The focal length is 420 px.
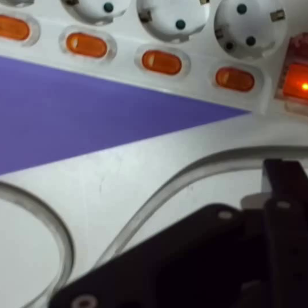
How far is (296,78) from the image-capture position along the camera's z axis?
228 millimetres

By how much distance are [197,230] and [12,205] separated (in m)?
0.225

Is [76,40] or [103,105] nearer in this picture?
[76,40]

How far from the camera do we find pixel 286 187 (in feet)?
0.452

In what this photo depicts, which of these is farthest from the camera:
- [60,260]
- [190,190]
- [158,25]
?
[60,260]

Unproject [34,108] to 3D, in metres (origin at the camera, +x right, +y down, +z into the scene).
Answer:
(-0.077, -0.030, 0.286)

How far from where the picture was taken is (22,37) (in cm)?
23.7

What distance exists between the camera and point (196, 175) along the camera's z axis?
0.284m

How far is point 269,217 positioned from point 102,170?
19.0 centimetres

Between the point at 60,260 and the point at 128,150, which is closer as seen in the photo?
the point at 128,150

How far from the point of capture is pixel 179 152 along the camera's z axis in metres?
0.287

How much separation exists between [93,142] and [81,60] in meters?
0.069

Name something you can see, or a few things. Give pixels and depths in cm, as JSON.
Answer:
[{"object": "white power strip", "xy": [124, 37], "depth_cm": 23.0}]

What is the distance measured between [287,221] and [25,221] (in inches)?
9.31

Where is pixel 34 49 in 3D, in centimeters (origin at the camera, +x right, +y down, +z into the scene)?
(-6.5, -5.8, 23.9)

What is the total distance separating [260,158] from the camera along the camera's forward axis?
0.278 m

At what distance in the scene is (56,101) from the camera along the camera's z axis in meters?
0.283

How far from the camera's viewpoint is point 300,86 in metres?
0.229
